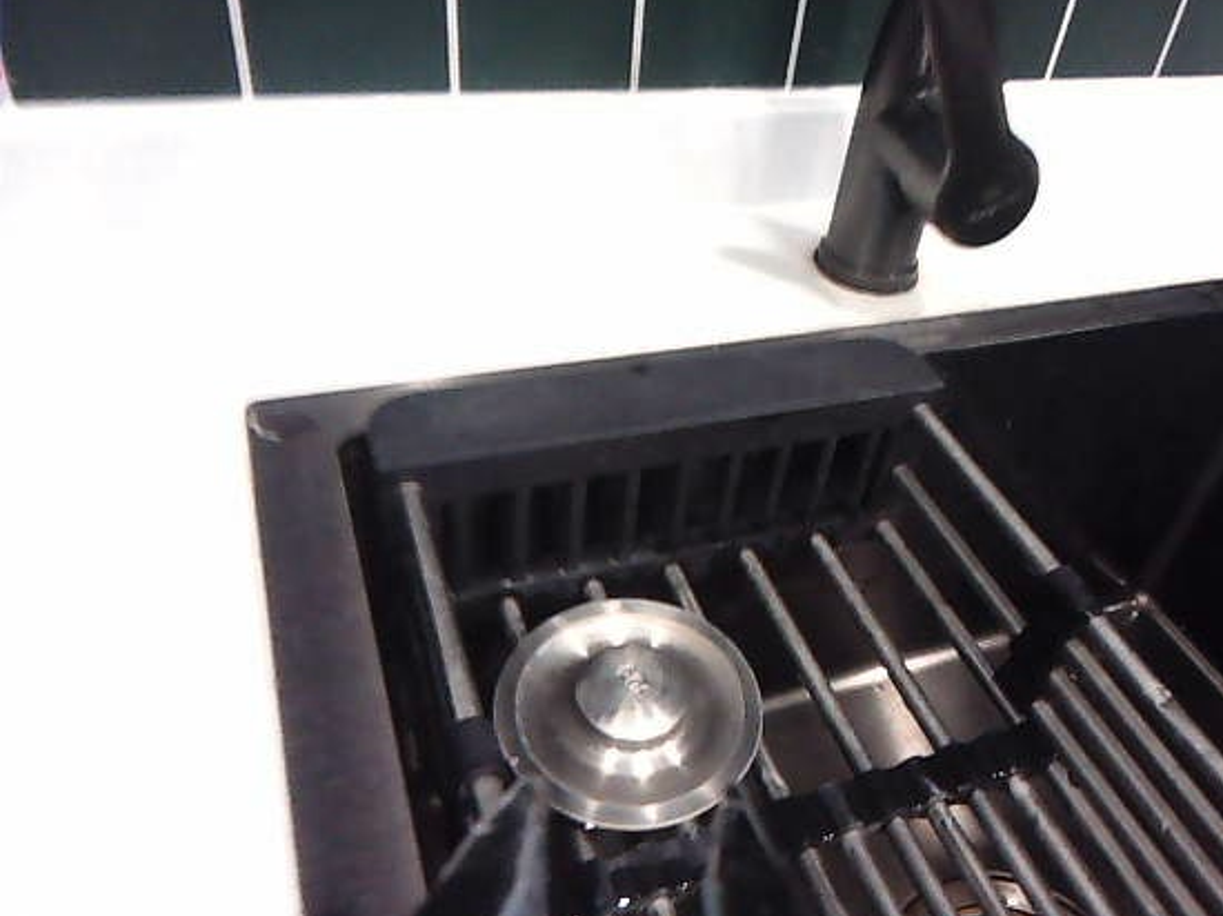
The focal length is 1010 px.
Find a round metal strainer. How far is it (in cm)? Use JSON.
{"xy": [625, 699], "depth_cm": 31.8}
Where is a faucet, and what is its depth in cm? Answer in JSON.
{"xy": [937, 154], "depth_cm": 36.9}
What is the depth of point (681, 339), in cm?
40.0
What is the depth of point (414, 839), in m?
0.222
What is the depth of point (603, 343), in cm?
38.9
